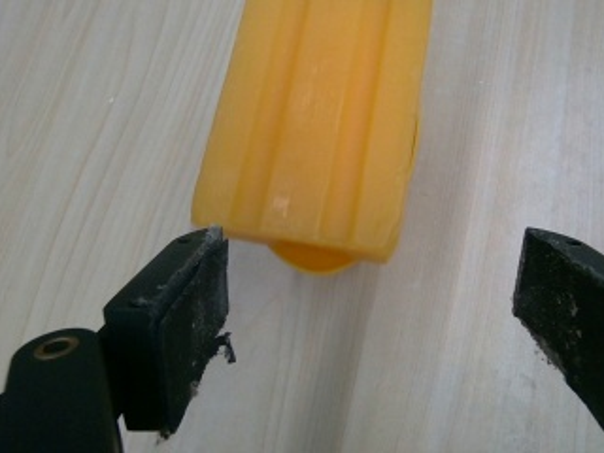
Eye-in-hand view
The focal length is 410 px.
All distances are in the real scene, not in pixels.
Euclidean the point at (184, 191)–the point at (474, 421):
19.4cm.
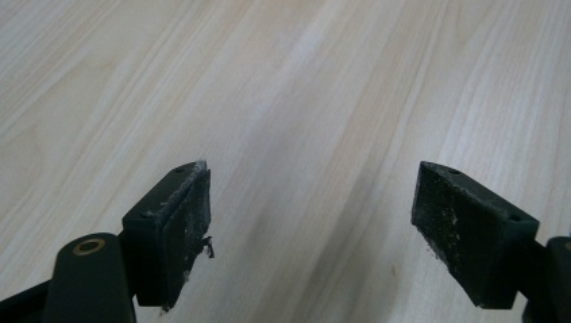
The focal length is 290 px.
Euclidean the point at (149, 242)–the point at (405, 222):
10.8cm.
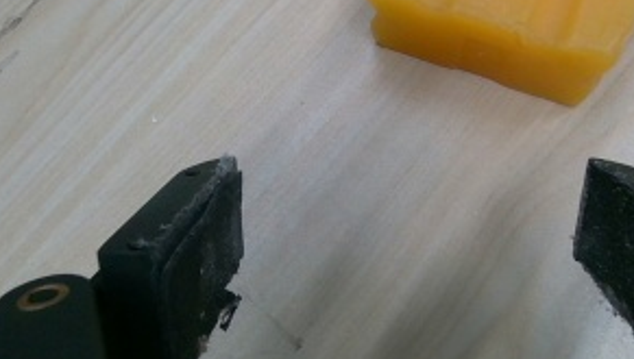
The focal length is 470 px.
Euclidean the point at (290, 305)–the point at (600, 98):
11.2cm.
